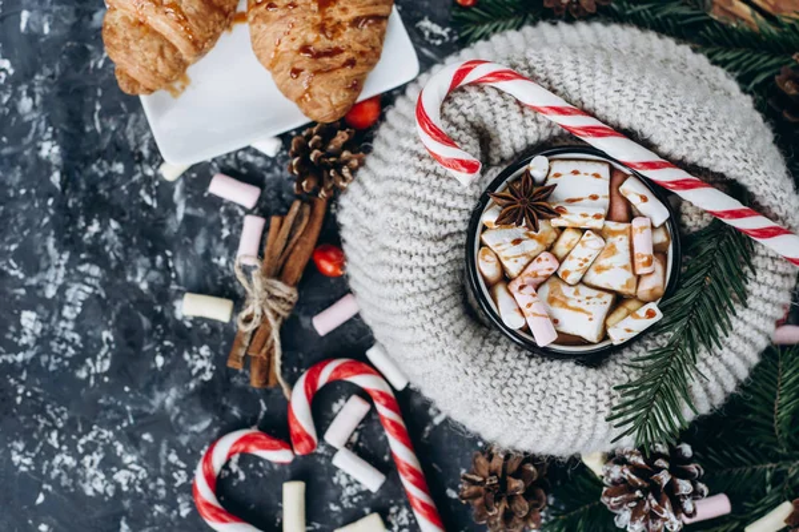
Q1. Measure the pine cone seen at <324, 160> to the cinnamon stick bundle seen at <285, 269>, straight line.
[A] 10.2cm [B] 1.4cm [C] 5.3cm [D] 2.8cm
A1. [C]

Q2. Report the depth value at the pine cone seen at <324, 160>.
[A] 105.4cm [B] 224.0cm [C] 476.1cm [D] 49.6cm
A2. [D]

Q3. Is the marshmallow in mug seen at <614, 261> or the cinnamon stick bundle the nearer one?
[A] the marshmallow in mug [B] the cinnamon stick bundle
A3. [A]

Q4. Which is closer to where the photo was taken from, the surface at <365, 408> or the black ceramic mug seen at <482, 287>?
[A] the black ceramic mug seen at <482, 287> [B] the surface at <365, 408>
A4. [A]

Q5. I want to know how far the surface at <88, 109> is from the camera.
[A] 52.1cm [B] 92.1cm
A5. [A]

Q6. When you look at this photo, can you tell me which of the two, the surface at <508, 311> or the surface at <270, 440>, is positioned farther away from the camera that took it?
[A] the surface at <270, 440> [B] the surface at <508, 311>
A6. [A]

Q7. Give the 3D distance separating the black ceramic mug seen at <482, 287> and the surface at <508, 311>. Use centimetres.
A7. 1.3cm

